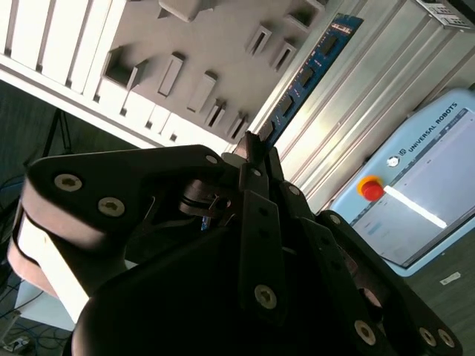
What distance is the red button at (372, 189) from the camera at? roughly 42.1 cm
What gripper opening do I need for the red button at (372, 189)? roughly 2.9 cm
